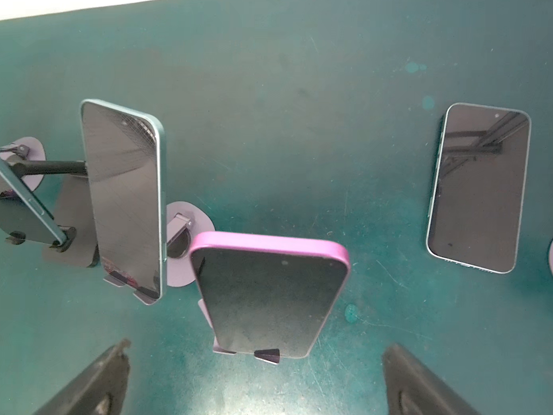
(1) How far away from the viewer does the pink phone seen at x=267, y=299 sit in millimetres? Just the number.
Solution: 140
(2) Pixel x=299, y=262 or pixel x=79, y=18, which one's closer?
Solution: pixel x=299, y=262
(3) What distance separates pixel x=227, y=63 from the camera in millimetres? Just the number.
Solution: 334
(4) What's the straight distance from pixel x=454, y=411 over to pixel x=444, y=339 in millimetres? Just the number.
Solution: 214
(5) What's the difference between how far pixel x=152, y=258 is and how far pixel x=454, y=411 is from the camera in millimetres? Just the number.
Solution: 137
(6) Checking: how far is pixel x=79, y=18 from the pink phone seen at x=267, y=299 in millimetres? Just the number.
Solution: 489
